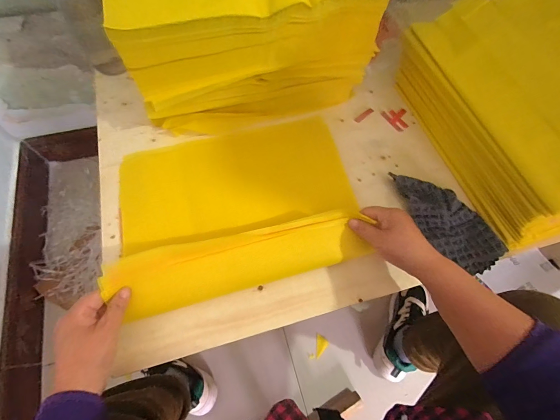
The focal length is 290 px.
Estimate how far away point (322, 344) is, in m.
0.751
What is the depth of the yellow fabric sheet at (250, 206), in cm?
44.0
